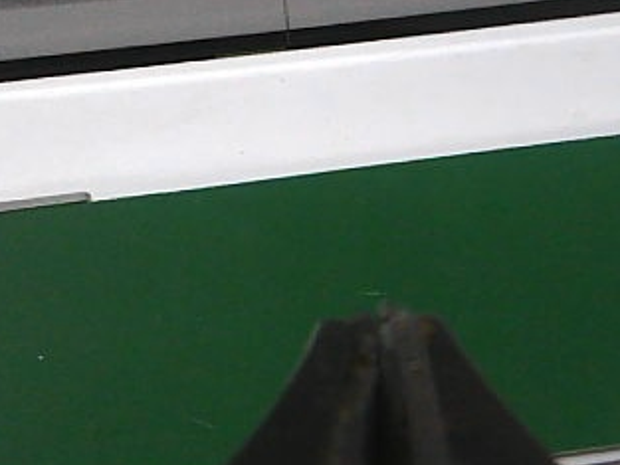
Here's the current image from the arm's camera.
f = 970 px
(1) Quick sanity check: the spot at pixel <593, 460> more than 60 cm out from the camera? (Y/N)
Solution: N
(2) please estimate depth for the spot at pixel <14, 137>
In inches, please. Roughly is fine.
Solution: around 22 in
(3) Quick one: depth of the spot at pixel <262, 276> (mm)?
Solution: around 408 mm
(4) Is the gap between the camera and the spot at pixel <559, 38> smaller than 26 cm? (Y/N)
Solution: N
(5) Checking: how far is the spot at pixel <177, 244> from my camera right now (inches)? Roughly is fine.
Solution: around 17 in
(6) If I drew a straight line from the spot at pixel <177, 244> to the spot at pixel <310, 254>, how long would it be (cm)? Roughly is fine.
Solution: around 6 cm
